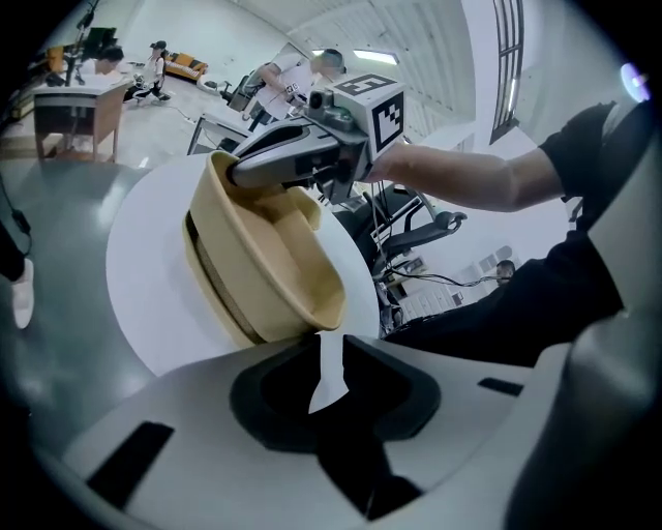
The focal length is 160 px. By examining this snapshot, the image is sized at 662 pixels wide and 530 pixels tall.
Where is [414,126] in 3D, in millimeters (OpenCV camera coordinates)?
(2278, -3622, 3099)

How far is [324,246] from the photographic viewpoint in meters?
0.357

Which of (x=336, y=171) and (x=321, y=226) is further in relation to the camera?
(x=321, y=226)

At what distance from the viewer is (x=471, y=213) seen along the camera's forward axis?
6.009 feet

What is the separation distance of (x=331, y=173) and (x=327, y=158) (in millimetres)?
42

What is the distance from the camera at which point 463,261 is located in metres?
1.881

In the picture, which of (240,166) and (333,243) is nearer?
(240,166)

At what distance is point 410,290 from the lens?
2443 millimetres

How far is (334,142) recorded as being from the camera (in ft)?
0.409

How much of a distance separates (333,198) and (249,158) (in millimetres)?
124

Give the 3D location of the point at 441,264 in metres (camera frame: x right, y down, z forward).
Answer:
(1.719, 0.037, 2.105)

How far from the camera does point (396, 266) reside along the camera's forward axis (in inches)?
80.07

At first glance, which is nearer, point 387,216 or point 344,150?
point 344,150

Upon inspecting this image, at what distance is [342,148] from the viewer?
0.132 meters

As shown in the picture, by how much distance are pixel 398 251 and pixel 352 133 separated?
0.975 metres

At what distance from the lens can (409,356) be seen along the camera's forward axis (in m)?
0.074

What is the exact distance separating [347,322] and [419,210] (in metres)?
1.424

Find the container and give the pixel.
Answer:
[271,260]
